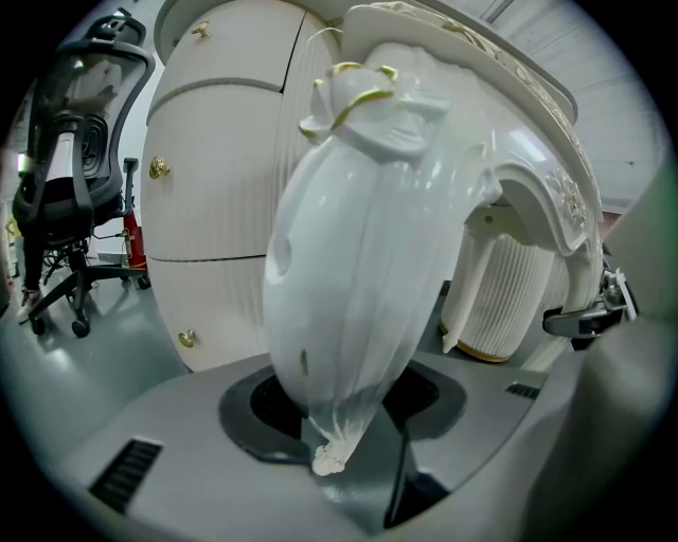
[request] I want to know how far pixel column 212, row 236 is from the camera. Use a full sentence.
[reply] The depth of pixel column 212, row 236 is 14.7 cm.
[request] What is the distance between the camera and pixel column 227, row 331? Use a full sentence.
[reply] From where the picture was taken, pixel column 227, row 331 is about 18.4 cm away.
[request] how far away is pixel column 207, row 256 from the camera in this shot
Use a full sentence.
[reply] The camera depth at pixel column 207, row 256 is 15.1 cm.
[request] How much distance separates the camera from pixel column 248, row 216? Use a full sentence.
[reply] The estimated depth of pixel column 248, row 216 from the camera is 16.0 cm.
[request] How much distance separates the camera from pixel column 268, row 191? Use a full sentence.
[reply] Pixel column 268, row 191 is at a depth of 16.4 cm.
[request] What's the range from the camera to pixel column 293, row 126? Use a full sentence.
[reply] Pixel column 293, row 126 sits 15.4 cm from the camera.
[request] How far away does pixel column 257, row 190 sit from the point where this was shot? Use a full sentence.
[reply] In camera coordinates, pixel column 257, row 190 has a depth of 15.7 cm.
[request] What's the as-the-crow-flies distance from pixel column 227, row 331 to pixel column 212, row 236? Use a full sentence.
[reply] Pixel column 227, row 331 and pixel column 212, row 236 sit about 12.8 cm from each other.
